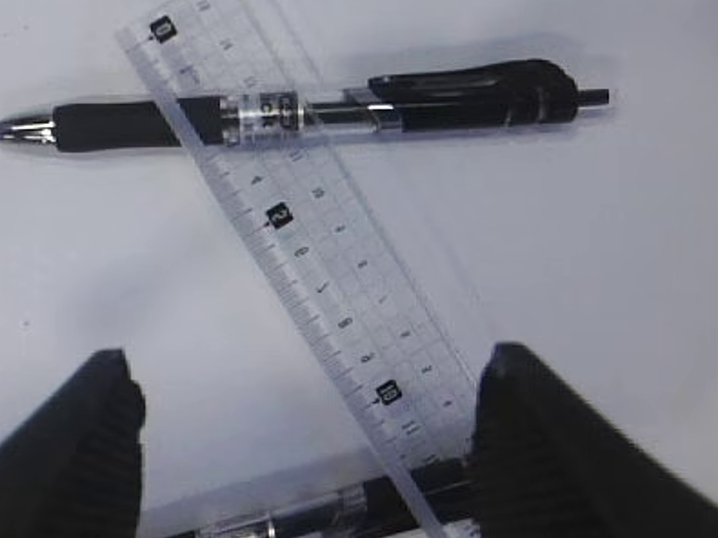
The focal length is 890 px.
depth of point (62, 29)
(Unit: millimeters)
208

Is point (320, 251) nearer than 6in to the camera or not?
No

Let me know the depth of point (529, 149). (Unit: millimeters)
227

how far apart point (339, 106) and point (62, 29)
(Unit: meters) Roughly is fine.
0.07

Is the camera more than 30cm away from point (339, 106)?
No

